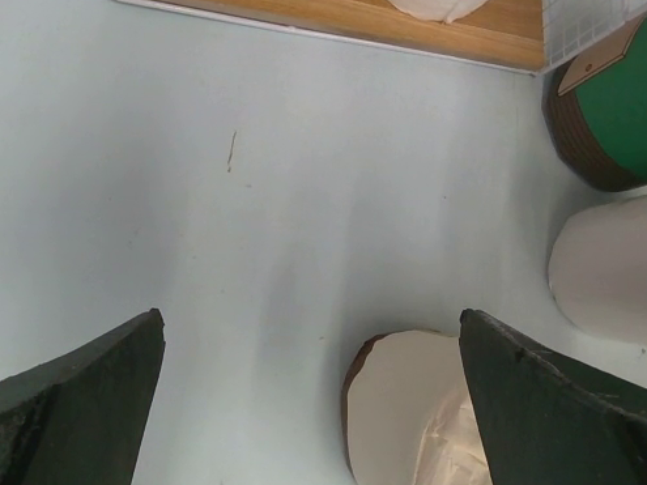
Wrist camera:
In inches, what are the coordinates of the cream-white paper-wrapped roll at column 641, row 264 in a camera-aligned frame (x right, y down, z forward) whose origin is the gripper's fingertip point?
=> (7.5, -0.5, 5.7)
